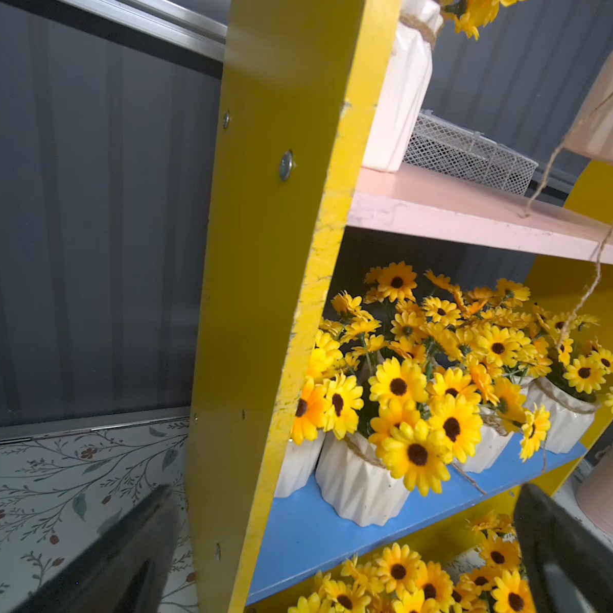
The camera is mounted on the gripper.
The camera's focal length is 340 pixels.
the sunflower pot @ 367,496 separation from fingertips (cm):
21.4
Wrist camera up/down from the gripper's centerline toward the blue board @ 309,539:
down
the blue board @ 309,539 sideways distance from gripper (cm):
left 2.9
the blue board @ 309,539 forward separation from the jaw tips along the gripper's axis (cm):
10.6
